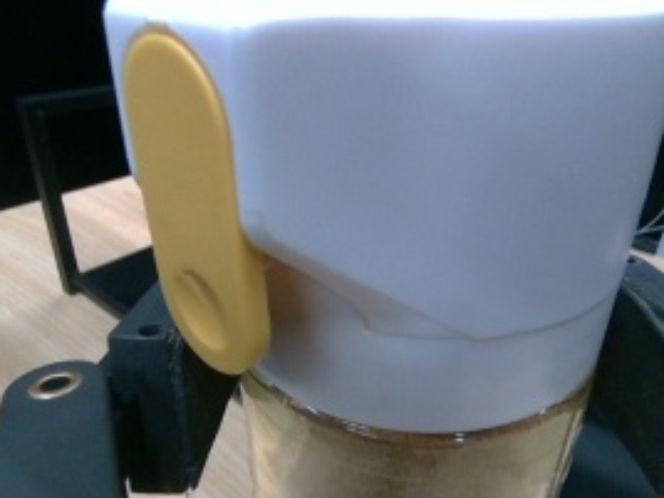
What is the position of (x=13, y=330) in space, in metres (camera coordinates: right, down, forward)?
(-0.128, 0.033, 0.224)

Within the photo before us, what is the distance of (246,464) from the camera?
6.72 inches

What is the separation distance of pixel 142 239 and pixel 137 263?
5.4cm

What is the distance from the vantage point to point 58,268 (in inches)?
9.73

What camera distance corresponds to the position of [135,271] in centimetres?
25.2

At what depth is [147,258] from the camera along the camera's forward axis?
0.862 ft

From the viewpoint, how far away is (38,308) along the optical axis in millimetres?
238

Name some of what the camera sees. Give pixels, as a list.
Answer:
- lid (417,164)

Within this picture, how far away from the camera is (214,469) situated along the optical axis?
0.17 metres

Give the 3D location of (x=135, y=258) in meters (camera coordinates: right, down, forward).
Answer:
(-0.094, 0.005, 0.262)

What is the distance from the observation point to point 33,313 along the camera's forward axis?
0.23 metres

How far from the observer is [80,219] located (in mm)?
326
